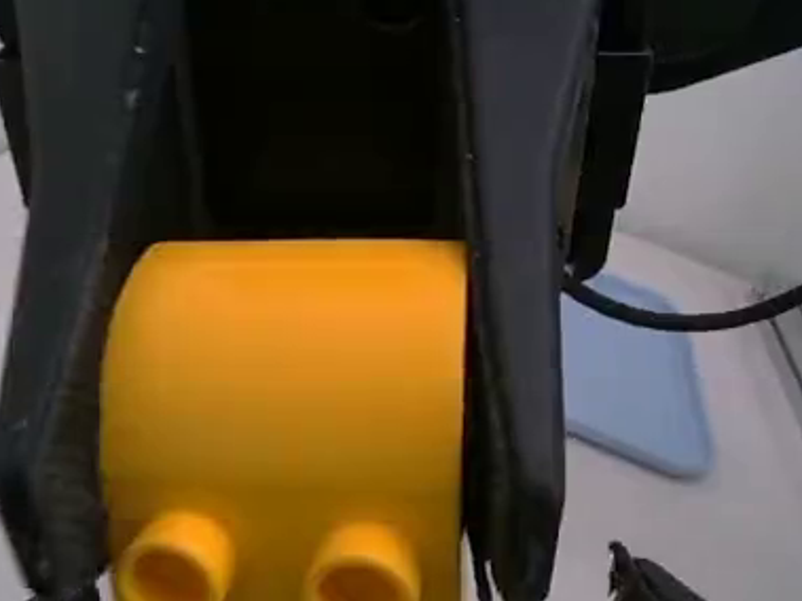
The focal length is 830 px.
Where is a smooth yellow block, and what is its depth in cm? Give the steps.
Pixel: (286, 394)
Opposite edges: (108, 523), (460, 523)
Size in pixels = 460 − 108 = 352 px
Actual size ≈ 2.9 cm
Depth = focal length × actual size ÷ size in pixels = 830 × 2.9 ÷ 352 = 6.8 cm
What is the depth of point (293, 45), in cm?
11.7
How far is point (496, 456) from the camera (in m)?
0.062
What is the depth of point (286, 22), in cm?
11.6
